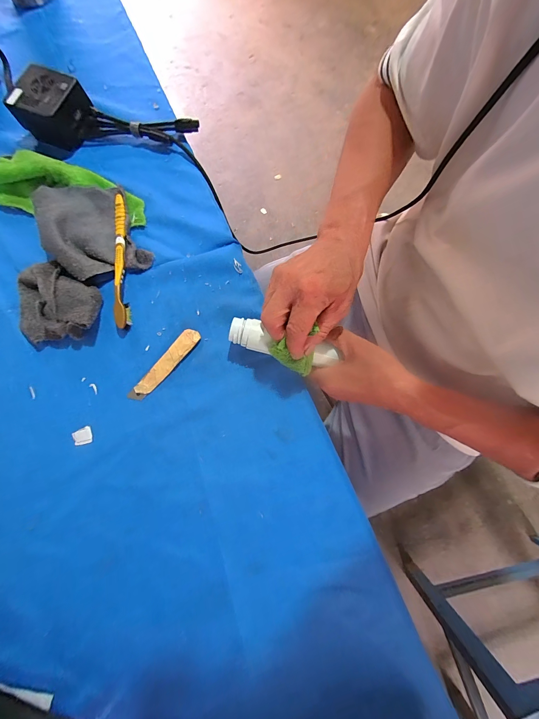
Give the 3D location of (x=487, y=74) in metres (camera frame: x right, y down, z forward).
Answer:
(0.157, -0.206, 0.201)

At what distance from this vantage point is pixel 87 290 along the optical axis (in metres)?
0.344

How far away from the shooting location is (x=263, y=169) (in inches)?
43.57

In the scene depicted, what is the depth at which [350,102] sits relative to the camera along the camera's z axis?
1.106m

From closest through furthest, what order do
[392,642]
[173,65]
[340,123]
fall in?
[392,642] < [340,123] < [173,65]

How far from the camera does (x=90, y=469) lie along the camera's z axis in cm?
31.9

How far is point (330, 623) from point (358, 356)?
27.4cm

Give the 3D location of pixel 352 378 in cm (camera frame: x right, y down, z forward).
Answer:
(8.8, 2.1, 29.6)

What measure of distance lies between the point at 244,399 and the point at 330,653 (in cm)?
26.8

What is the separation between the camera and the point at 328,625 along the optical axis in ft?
0.931

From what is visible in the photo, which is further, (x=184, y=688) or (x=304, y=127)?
(x=304, y=127)

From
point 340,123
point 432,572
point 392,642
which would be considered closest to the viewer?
point 392,642

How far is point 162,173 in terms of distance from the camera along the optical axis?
0.392 m

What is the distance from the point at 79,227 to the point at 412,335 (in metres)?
0.440

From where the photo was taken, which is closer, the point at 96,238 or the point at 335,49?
the point at 96,238

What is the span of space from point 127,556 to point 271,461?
0.184 m

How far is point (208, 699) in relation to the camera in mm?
279

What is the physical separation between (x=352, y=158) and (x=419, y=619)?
3.894 ft

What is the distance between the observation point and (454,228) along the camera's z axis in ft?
0.871

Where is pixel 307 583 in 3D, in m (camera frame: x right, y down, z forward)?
(0.040, 0.235, 0.293)

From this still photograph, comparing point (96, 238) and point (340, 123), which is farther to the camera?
point (340, 123)

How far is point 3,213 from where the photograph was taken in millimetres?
385

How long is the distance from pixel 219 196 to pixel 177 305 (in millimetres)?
930
